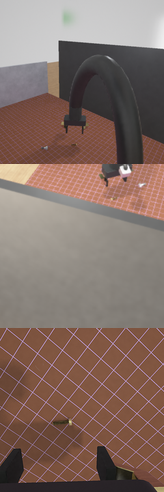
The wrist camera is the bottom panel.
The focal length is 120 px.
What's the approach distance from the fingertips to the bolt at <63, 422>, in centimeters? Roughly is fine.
8 cm.
